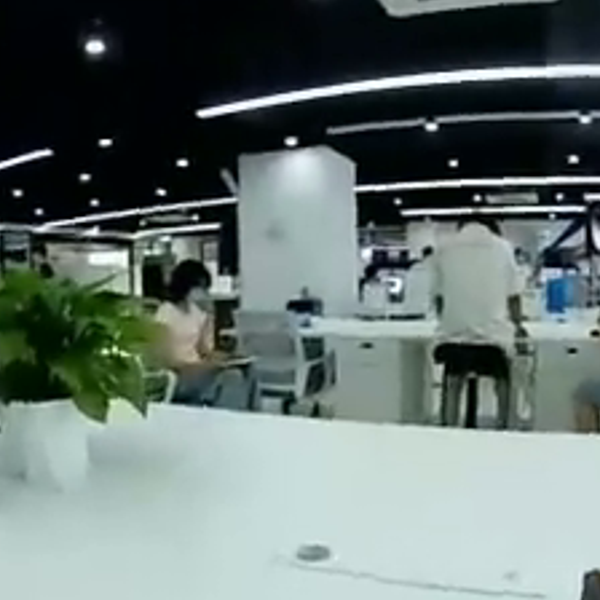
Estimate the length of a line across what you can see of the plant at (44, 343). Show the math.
Physical size ≈ 18.0 cm
Endpoints: (33, 400), (58, 279)
Size in pixels = √((58 - 33)² + (400 - 279)²) = 124 px
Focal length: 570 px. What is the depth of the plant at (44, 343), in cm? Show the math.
Depth = focal length × physical size / size in pixels = 570 × 18.0 / 124 = 82.7 cm
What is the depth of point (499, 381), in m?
2.612
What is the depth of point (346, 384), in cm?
333.8
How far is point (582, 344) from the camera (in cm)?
266.7
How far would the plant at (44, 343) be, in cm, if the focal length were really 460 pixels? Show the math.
Depth = focal length × physical size / size in pixels = 460 × 18.0 / 124 = 66.8 cm
